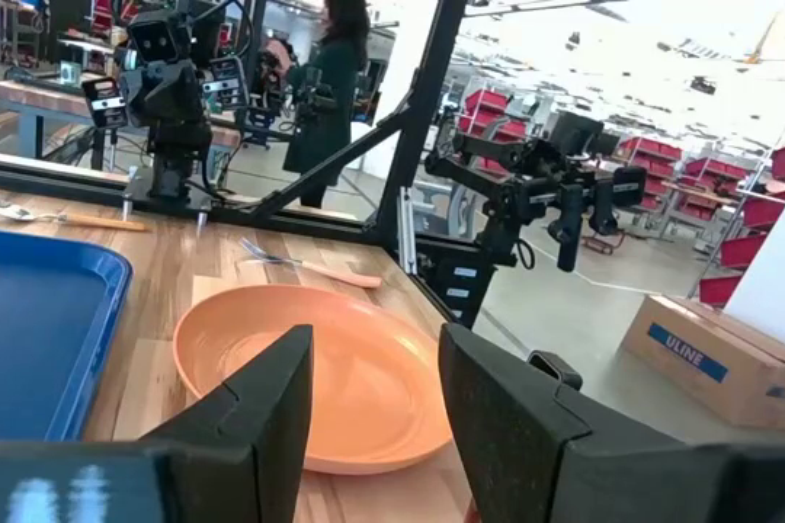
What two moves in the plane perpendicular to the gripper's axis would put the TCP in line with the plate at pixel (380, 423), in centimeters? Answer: Right by 2.2 cm / down by 19.6 cm
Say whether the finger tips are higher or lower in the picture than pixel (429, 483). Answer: Higher
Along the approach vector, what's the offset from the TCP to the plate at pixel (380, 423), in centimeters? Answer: About 21.9 cm
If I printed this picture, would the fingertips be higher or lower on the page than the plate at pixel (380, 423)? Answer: Higher
